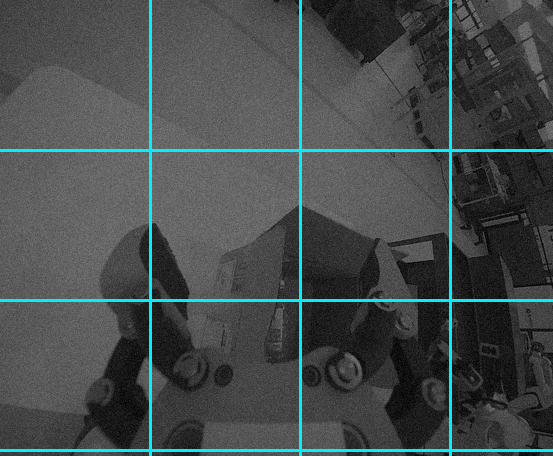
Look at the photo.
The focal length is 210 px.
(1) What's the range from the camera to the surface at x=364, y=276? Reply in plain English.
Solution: Roughly 0.106 m.
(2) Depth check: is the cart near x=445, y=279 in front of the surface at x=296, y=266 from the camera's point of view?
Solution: no
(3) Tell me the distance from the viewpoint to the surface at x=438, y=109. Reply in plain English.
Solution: Roughly 2.954 m from the viewpoint.
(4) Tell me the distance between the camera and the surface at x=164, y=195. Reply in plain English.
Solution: That's 0.447 m.
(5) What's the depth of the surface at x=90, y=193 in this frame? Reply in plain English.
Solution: Around 0.373 m.
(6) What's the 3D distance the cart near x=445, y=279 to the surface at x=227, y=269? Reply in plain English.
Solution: Approximately 0.915 m.
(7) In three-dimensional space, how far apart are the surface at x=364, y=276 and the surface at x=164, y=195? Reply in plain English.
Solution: Somewhere around 0.453 m.
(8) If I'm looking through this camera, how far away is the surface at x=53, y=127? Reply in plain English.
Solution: 0.357 m.
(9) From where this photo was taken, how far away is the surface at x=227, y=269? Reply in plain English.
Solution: Looks like 0.424 m.
